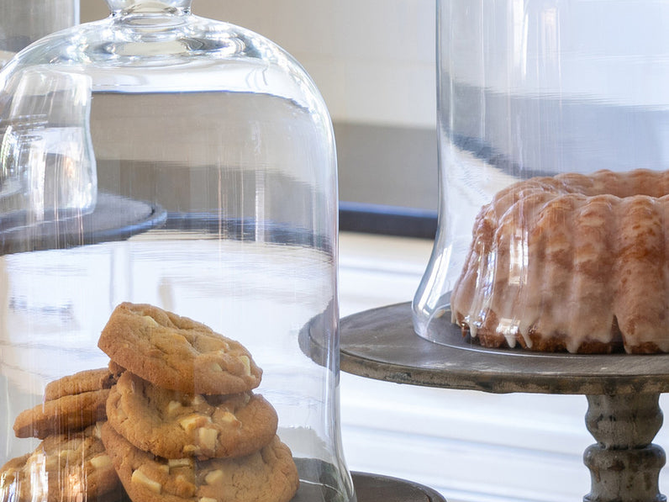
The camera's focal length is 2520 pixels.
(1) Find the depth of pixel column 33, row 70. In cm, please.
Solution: 117.6
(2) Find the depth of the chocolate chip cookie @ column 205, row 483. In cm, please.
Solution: 107.4
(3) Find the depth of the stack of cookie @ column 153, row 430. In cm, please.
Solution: 107.0
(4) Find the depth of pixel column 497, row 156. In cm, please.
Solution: 137.2
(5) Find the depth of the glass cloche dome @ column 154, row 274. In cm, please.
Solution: 114.3
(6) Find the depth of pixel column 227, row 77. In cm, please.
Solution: 114.9
